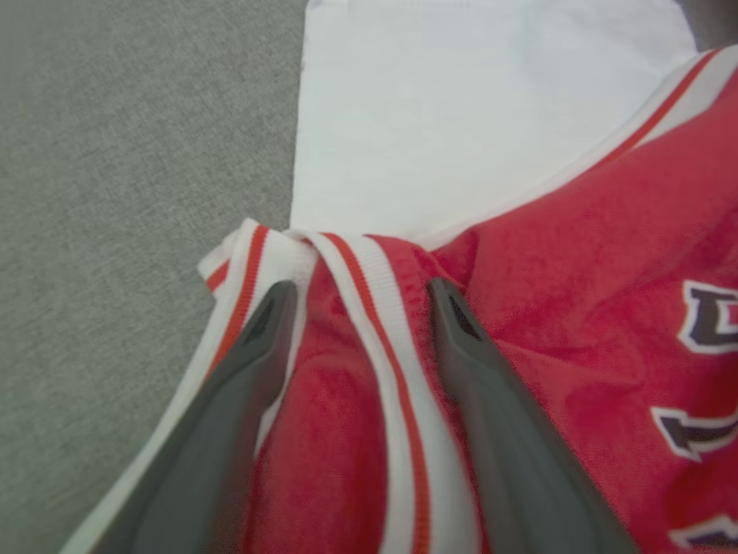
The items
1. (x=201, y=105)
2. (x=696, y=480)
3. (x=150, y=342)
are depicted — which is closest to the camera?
(x=696, y=480)

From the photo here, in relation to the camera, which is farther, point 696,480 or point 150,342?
point 150,342

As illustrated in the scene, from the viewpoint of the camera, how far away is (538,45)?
127 mm

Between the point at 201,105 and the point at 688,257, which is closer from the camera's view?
the point at 688,257

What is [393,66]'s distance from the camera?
12.5 cm

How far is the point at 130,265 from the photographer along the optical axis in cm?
10.9

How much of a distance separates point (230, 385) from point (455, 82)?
0.114 meters

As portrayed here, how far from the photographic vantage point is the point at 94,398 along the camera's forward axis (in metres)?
0.099

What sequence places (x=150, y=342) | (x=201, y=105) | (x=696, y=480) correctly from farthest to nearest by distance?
(x=201, y=105), (x=150, y=342), (x=696, y=480)

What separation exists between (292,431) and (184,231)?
67 millimetres

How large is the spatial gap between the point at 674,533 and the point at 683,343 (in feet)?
0.141

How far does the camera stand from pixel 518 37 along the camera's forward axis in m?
0.128

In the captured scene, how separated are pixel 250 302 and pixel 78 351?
0.051 meters

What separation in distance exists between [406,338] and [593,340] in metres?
0.046

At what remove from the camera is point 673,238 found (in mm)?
92

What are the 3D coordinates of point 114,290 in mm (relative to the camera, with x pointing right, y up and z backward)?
(-74, -4, -107)

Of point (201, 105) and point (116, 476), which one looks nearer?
point (116, 476)

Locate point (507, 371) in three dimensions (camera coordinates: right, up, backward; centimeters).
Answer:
(2.8, -1.9, -7.5)

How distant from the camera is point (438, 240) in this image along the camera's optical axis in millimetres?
109

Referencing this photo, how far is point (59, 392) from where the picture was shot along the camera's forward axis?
3.94 inches

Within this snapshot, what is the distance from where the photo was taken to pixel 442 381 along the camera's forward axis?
0.089 m

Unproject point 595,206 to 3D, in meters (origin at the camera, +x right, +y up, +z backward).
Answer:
(0.059, 0.019, -0.097)

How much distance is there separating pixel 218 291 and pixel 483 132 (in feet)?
0.311
